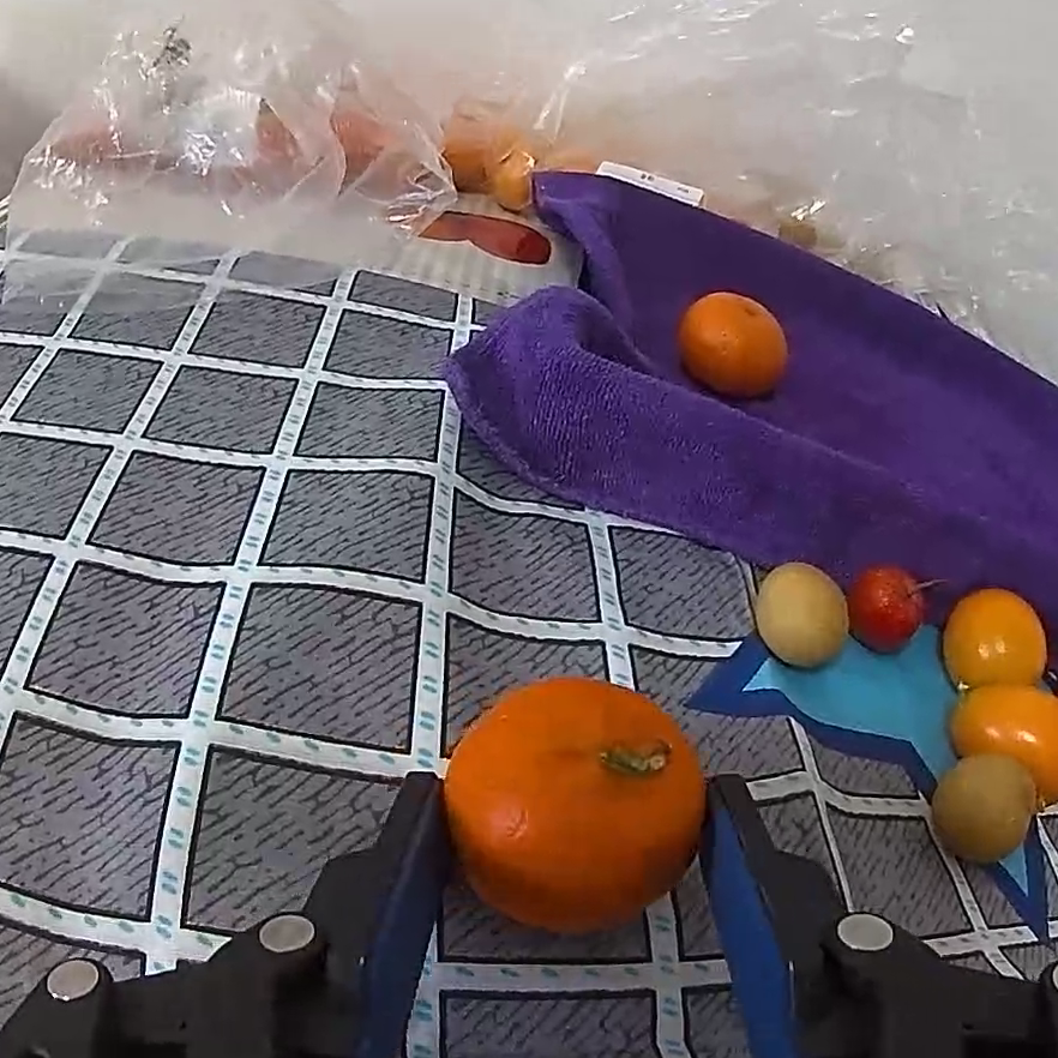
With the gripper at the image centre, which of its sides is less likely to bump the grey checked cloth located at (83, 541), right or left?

right

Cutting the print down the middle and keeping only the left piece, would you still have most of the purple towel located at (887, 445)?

no

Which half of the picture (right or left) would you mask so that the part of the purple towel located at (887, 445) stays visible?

left

